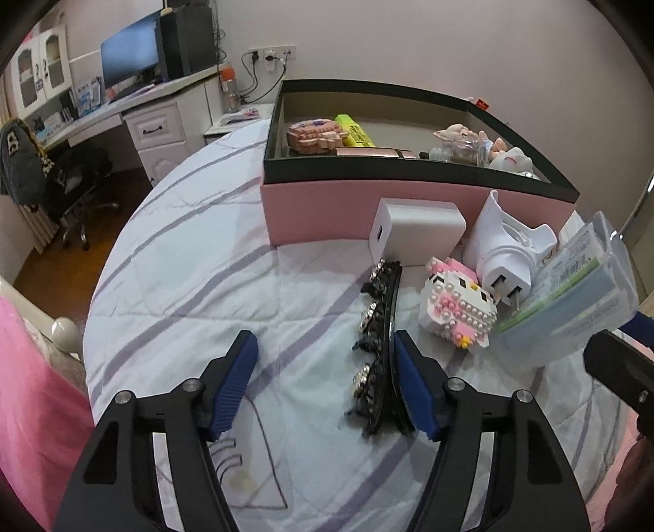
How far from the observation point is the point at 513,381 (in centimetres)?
9.9

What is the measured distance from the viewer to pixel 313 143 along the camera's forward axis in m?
0.20

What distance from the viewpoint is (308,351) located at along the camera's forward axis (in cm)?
11.3

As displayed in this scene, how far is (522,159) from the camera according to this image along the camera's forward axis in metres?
0.16

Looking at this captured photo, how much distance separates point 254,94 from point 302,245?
1367 mm

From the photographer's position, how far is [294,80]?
0.25m

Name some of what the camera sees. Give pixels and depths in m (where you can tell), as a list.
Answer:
- white charger block (417, 233): 0.126 m
- monitor (131, 61)
- black jewelled hair clip (378, 348): 0.107 m
- white plug adapter (506, 253): 0.106 m
- office chair (78, 175)

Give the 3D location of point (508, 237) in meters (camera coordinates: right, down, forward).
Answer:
(0.102, -0.017, 0.108)

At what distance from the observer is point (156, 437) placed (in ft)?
0.26

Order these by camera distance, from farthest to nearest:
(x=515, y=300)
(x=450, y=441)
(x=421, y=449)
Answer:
1. (x=515, y=300)
2. (x=421, y=449)
3. (x=450, y=441)

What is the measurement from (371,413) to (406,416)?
16 mm

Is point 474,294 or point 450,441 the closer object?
point 450,441

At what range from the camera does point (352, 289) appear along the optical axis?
0.14 meters

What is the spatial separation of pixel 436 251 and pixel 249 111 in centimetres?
119.7

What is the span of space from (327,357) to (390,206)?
0.08m

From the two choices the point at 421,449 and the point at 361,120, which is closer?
the point at 421,449

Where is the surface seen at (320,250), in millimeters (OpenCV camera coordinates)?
(-1, -11, 151)

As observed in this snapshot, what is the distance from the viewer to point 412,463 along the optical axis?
0.08 meters
